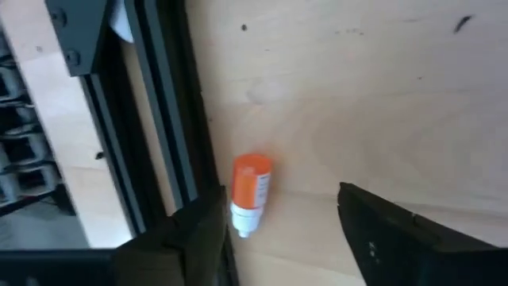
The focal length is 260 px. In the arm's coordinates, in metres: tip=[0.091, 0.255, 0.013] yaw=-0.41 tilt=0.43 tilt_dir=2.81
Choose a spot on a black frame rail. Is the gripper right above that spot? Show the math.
Black frame rail: at (171, 119)
Spot straight below the gripper: (295, 168)
Offset right in the image ≈ -0.056 m
Offset up in the image ≈ 0.025 m
Image right, in the arm's axes = (cos(yaw), sin(yaw)) = (cos(-0.41), sin(-0.41)) = (0.917, -0.399)
Image up, in the arm's axes = (-sin(yaw), cos(yaw)) = (0.399, 0.917)
Move = offset right × image right + offset up × image up = -0.056 × (0.917, -0.399) + 0.025 × (0.399, 0.917) = (-0.041, 0.045) m
New position = tip + move = (0.091, 0.255) + (-0.041, 0.045) = (0.050, 0.300) m
Length of the move = √((-0.041)² + 0.045²) = 0.061 m
Lined up (within 0.02 m)? 0.061 ≥ 0.02, so no
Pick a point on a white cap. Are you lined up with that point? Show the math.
White cap: at (247, 218)
Spot straight below the gripper: (295, 168)
Offset right in the image ≈ -0.016 m
Offset up in the image ≈ -0.020 m
Image right, in the arm's axes = (cos(yaw), sin(yaw)) = (cos(-0.41), sin(-0.41)) = (0.917, -0.399)
Image up, in the arm's axes = (-sin(yaw), cos(yaw)) = (0.399, 0.917)
Move = offset right × image right + offset up × image up = -0.016 × (0.917, -0.399) + (-0.020) × (0.399, 0.917) = (-0.023, -0.012) m
New position = tip + move = (0.091, 0.255) + (-0.023, -0.012) = (0.068, 0.243) m
Length of the move = √((-0.023)² + (-0.012)²) = 0.026 m
Lined up (within 0.02 m)? 0.026 ≥ 0.02, so no
